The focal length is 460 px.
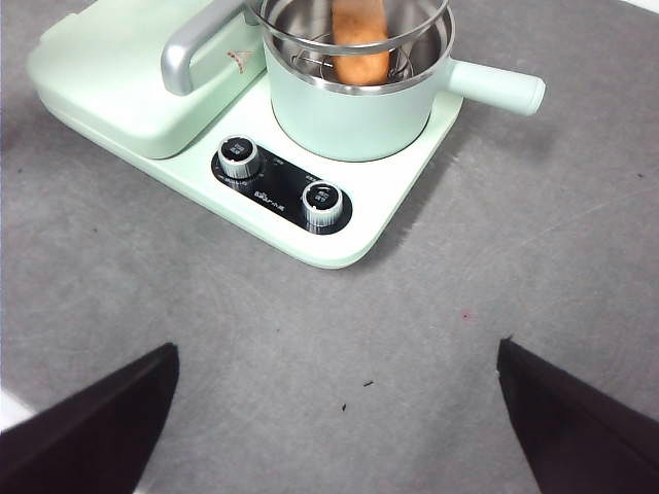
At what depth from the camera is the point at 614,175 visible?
49.4cm

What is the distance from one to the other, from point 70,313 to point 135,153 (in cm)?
14.7

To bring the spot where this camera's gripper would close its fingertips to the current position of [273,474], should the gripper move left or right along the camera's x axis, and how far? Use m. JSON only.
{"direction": "left", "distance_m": 0.049}

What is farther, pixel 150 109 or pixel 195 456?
pixel 150 109

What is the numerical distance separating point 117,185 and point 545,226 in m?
0.42

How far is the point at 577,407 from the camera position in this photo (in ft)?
0.29

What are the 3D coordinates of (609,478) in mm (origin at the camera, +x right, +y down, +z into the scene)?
(46, 40, 79)

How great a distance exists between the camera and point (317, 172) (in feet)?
1.34

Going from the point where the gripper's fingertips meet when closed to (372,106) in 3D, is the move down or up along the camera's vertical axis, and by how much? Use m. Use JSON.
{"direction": "up", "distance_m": 0.137}

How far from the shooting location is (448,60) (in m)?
0.38

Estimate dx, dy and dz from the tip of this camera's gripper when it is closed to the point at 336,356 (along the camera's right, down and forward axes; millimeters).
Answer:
(-2, 64, 266)

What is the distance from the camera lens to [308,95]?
360mm

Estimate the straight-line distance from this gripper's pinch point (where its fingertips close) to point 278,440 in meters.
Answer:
0.27

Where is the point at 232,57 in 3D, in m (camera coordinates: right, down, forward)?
(-0.096, -0.171, 0.422)

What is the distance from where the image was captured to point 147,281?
412 mm

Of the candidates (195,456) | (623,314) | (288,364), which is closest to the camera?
(195,456)

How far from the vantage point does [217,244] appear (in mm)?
432

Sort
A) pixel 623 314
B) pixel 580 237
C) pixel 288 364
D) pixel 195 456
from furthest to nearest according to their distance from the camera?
pixel 580 237
pixel 623 314
pixel 288 364
pixel 195 456

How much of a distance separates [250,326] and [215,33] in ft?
0.82

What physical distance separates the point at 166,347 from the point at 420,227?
0.36m

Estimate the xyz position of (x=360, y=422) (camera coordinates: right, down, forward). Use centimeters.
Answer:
(1.8, 13.9, 36.5)

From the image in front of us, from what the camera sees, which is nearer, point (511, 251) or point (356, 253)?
point (356, 253)

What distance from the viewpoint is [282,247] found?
389 mm

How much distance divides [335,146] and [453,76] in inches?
4.49

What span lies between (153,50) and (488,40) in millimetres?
399

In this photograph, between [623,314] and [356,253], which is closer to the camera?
[356,253]

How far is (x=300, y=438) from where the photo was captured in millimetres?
358
